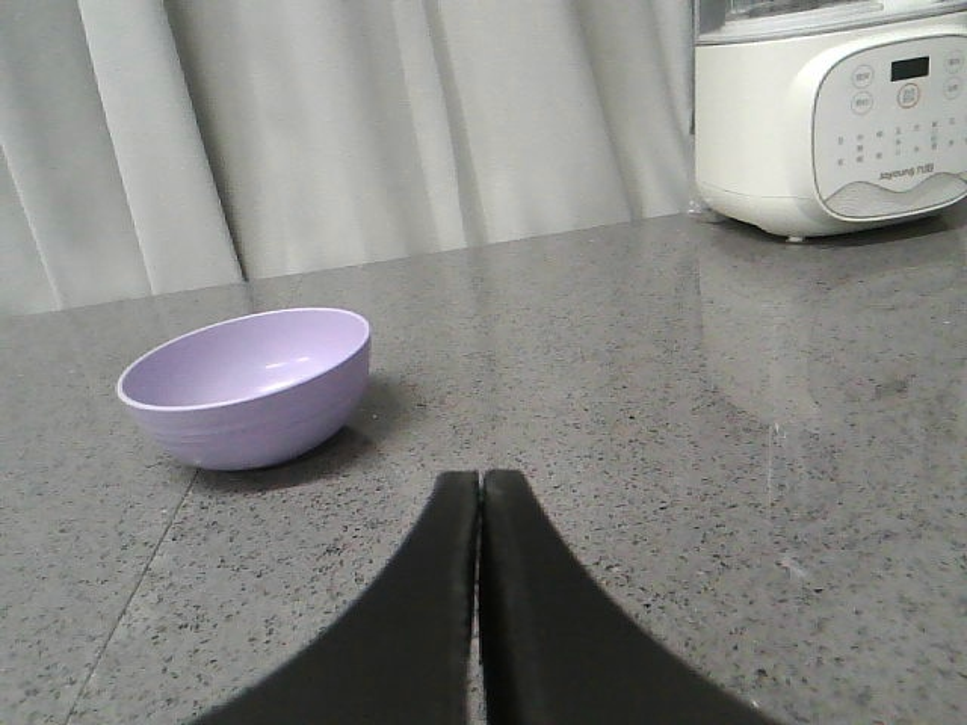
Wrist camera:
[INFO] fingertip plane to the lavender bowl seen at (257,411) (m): 0.216
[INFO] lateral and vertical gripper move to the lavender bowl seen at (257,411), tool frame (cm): 10.3 left and 8.8 down
